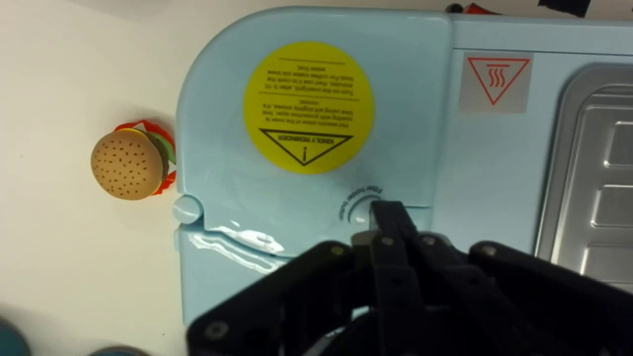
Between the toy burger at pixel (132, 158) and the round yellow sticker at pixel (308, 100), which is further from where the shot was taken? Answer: the toy burger
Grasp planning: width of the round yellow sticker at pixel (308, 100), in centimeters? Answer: approximately 6.5 centimeters
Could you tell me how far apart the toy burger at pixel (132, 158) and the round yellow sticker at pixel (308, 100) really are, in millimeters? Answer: approximately 234 millimeters
